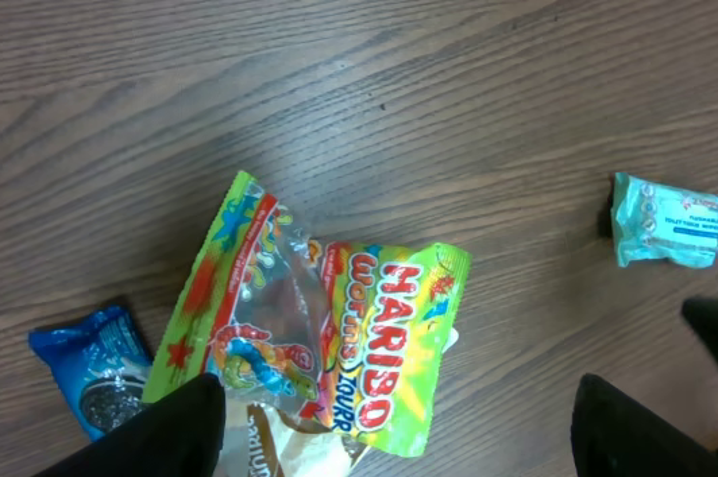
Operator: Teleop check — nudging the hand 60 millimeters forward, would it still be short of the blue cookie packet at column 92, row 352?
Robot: Yep.
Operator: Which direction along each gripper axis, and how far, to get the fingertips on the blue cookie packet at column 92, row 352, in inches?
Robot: 7.5 inches left, 4.4 inches down and 5.7 inches forward.
